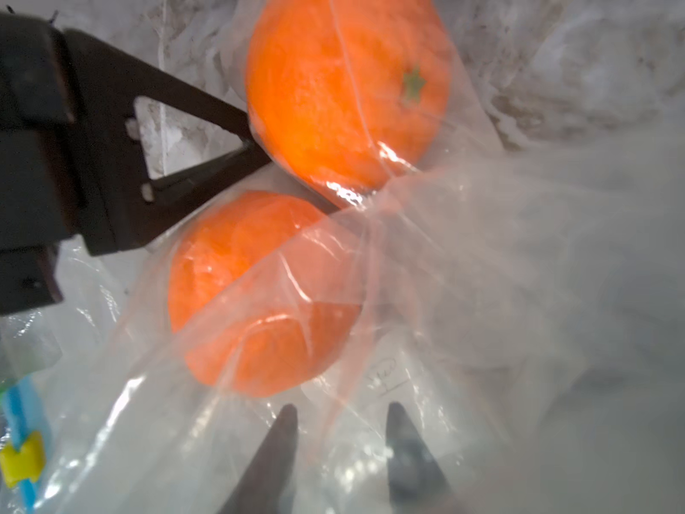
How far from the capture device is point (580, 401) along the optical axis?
113 mm

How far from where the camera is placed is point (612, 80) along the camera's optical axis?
11.5 centimetres

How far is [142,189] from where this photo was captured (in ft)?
0.325

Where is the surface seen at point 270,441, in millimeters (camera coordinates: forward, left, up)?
(78, 19, -46)

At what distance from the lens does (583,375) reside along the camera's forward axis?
0.113 metres

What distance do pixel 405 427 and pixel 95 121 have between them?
160mm

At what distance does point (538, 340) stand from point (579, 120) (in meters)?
0.086

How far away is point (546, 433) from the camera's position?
0.381ft

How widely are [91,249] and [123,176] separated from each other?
0.024 meters

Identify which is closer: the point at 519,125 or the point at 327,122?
the point at 327,122

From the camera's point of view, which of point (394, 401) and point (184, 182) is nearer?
point (184, 182)

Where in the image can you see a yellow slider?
(22, 458)

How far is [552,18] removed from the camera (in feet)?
0.408

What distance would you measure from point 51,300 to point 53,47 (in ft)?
0.195

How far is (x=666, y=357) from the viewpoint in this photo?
0.340ft

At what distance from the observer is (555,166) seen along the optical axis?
0.120m

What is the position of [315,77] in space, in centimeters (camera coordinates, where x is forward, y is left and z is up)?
(9.5, 0.9, 5.5)

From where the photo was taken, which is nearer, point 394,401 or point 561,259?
point 561,259
